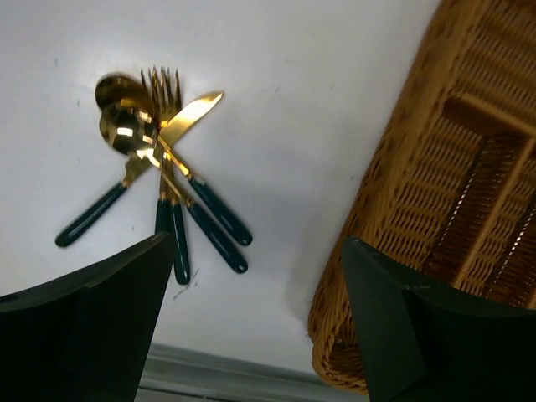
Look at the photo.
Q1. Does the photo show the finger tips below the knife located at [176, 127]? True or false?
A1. True.

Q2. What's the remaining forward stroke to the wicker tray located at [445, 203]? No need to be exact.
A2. 13 cm.

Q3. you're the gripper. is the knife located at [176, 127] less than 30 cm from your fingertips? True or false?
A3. True.

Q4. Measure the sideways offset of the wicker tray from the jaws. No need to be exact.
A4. 18 cm to the right.

